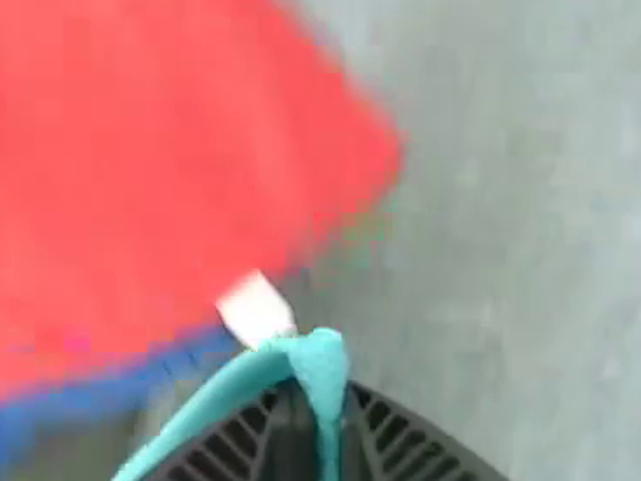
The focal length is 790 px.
depth from camera for the small white tag located at <260, 307>
Answer in centimeters. About 22.3 centimeters
depth from camera for the point at <368, 67>
Answer in centimeters. About 23.4 centimeters
depth from camera for the point at <406, 105>
Answer in centimeters. About 23.2 centimeters
depth from camera for the point at <155, 204>
Answer in centimeters. About 21.7 centimeters
